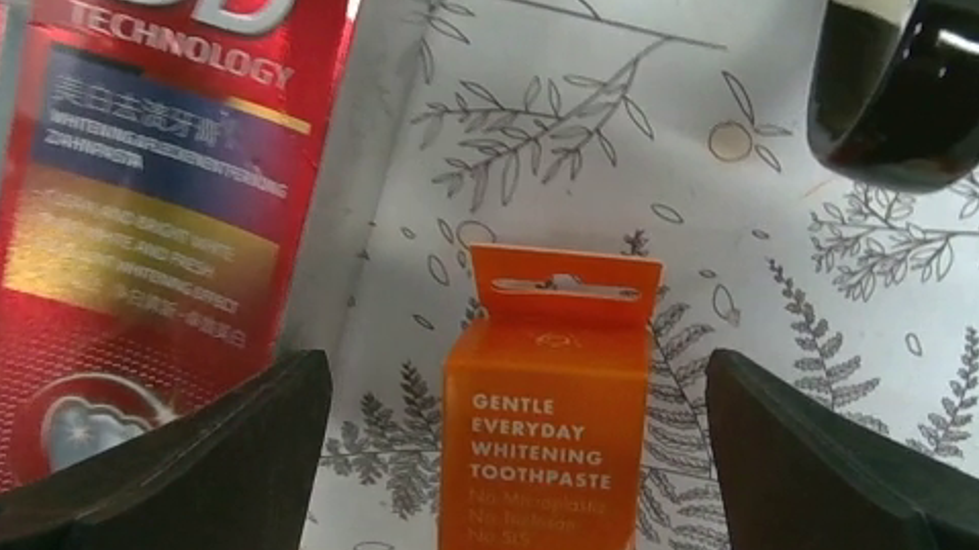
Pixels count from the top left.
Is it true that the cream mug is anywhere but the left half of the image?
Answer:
yes
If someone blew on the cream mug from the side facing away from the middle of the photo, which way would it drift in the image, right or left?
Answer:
left
